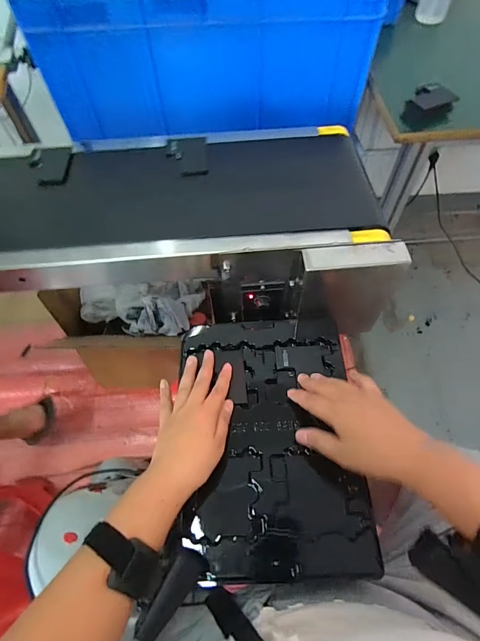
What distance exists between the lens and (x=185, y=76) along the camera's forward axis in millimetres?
623

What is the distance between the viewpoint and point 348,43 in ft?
1.860

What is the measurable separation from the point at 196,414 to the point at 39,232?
0.622 m

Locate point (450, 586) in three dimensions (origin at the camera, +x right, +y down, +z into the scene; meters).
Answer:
(0.167, 0.211, 0.276)

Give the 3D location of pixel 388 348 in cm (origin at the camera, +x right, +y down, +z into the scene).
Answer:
(52.8, 10.0, 123.1)

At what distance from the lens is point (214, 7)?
0.538 meters

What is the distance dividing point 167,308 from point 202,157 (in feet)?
1.261

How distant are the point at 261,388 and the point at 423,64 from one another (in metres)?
0.993

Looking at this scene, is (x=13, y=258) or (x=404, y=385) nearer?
(x=13, y=258)

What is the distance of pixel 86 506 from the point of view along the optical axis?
461mm

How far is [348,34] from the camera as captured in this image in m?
0.558

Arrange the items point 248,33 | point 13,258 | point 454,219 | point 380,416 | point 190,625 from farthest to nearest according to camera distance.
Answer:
point 454,219 → point 13,258 → point 248,33 → point 190,625 → point 380,416

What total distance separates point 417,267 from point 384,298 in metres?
0.226

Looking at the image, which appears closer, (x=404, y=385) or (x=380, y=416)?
(x=380, y=416)

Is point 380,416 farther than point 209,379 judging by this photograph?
No

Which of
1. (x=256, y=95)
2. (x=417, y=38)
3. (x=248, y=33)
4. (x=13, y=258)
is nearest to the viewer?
(x=248, y=33)

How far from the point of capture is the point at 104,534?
0.986 ft

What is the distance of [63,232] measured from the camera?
818 millimetres

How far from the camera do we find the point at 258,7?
1.760 feet

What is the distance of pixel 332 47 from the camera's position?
57.1 cm

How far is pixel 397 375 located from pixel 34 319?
4.346 ft

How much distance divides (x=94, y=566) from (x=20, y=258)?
659mm

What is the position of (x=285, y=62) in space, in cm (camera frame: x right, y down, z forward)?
(7.9, -44.3, 59.6)
